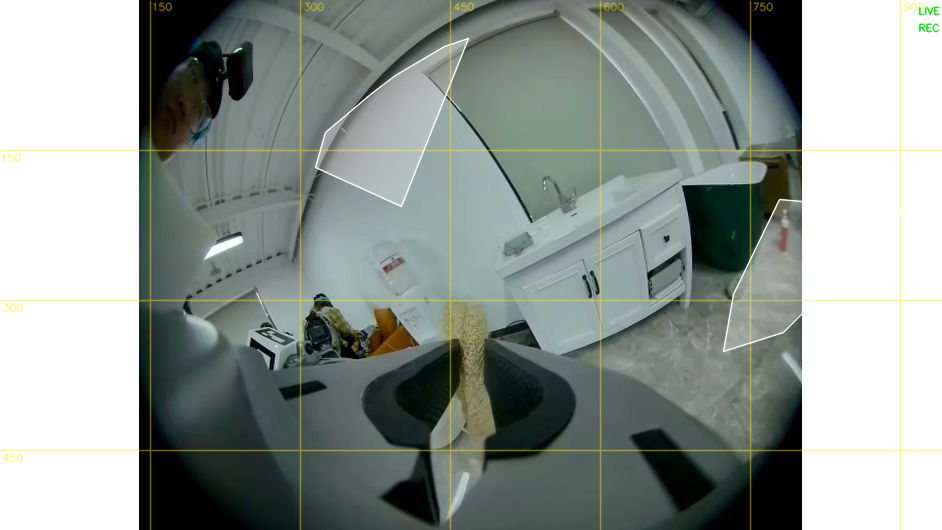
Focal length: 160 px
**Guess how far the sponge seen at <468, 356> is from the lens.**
About 4.1 inches from the camera.

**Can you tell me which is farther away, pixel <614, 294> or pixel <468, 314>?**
I'd go with pixel <614, 294>.

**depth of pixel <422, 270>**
Somewhere near 56.8 inches.

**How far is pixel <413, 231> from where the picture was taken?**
That's 52.3 inches.

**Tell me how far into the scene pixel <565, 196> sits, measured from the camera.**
40.4 inches.

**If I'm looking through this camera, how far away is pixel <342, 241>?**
65.9 inches.

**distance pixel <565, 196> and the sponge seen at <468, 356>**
They're about 51.9 inches apart.

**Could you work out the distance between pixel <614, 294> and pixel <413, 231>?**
The distance is about 58.3 inches.

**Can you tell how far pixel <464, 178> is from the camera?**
Depth: 41.9 inches.

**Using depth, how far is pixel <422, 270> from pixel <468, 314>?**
Straight line: 55.1 inches.

